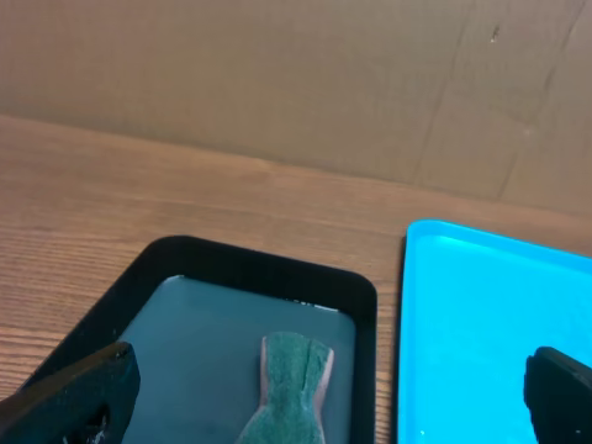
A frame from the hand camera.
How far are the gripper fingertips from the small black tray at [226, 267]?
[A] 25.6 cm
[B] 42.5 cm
[A] 25.6 cm
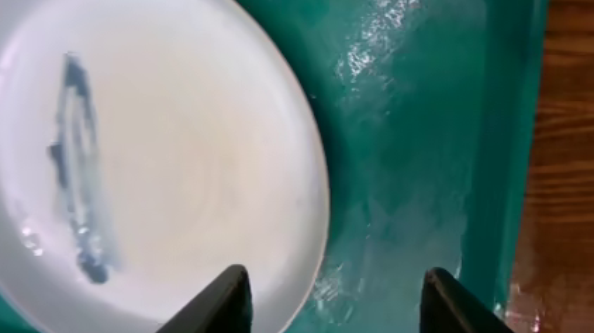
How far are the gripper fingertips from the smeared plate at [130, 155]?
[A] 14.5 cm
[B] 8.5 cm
[A] 14.5 cm
